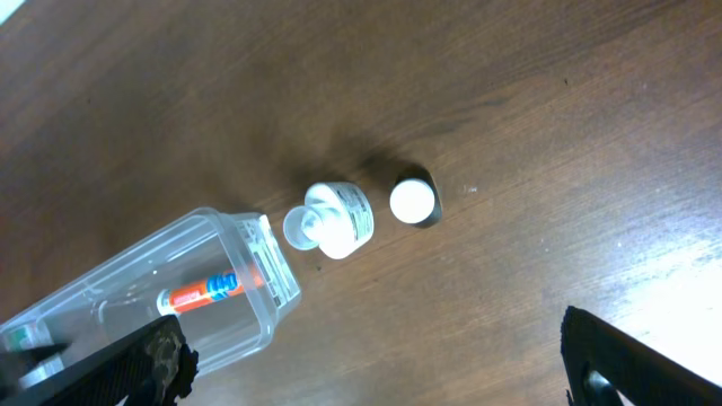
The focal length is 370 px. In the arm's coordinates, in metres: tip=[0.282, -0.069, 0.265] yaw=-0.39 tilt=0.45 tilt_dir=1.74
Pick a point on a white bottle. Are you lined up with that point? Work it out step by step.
White bottle: at (329, 224)
Going straight down, the gripper lands at: (427, 224)
Error right in the image ≈ -0.064 m
Error up in the image ≈ 0.008 m
Image right, in the arm's axes = (cos(yaw), sin(yaw)) = (cos(-0.39), sin(-0.39)) = (0.925, -0.380)
Image up, in the arm's axes = (-sin(yaw), cos(yaw)) = (0.380, 0.925)
Move = error right · image right + error up · image up = -0.064 · (0.925, -0.380) + 0.008 · (0.380, 0.925) = (-0.056, 0.032) m
Target = tip + move = (0.282, -0.069) + (-0.056, 0.032) = (0.226, -0.037) m
Length of the move = √((-0.056)² + 0.032²) = 0.064 m
Lined up (within 0.02 m)? 0.064 ≥ 0.02, so no
